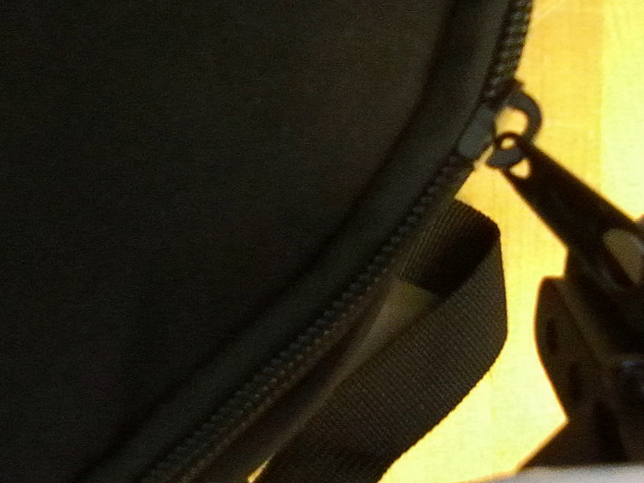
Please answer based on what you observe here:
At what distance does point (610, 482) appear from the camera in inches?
3.15

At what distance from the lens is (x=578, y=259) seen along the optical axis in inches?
5.85

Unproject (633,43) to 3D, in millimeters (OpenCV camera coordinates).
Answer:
(83, -53, 240)

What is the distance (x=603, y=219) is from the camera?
0.15m

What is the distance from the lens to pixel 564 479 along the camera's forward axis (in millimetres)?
80

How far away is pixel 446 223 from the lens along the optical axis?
243 millimetres

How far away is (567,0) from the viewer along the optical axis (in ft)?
0.78

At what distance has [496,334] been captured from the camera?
0.24 metres

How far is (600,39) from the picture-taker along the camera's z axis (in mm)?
240

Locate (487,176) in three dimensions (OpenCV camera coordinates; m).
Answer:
(0.045, -0.018, 0.245)

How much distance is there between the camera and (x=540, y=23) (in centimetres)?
24.0
